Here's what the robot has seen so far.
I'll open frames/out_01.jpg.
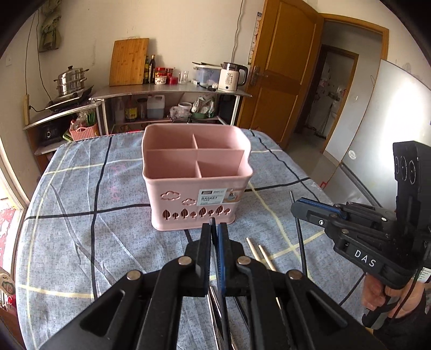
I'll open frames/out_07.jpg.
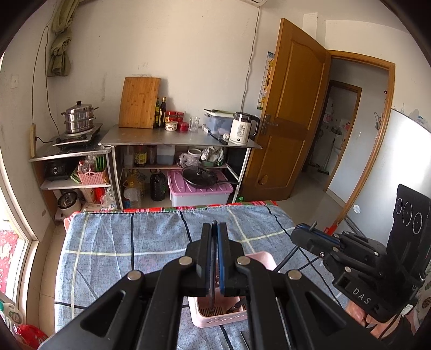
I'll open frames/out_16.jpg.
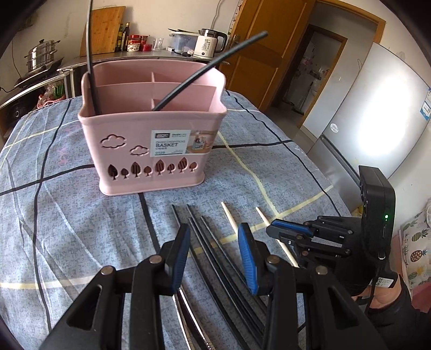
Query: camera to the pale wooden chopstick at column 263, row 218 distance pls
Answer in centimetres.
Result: Roughly 21.9 cm.
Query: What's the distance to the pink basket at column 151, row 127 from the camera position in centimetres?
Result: That's 13.5 cm.
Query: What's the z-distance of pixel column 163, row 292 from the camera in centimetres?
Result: Looks like 6.5 cm.
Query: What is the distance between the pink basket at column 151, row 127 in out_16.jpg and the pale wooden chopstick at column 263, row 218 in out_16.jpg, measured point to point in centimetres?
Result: The distance is about 17.9 cm.
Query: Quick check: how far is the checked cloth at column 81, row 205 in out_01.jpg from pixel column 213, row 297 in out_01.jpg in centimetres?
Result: I get 29.3 cm.
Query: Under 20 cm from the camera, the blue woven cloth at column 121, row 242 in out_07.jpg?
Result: No.
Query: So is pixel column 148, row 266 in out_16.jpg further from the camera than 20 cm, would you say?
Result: No.
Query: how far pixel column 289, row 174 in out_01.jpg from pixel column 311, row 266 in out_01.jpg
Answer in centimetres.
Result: They're about 26.8 cm apart.
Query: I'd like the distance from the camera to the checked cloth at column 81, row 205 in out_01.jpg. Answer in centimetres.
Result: Roughly 25.0 cm from the viewpoint.
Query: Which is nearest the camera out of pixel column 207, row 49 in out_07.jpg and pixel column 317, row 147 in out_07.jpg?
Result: Going with pixel column 207, row 49 in out_07.jpg.
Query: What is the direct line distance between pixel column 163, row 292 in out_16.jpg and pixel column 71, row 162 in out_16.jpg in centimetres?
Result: ~24.1 cm
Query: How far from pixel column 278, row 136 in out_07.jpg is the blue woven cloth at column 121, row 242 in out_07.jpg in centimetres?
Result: Estimated: 148.3 cm.
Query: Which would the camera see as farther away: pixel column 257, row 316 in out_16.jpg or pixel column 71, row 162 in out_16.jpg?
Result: Pixel column 71, row 162 in out_16.jpg is deeper.
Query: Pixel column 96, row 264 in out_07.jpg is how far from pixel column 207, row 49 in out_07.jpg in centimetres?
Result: approx 161.5 cm
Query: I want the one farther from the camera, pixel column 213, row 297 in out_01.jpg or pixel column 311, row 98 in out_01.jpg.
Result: I'd go with pixel column 311, row 98 in out_01.jpg.
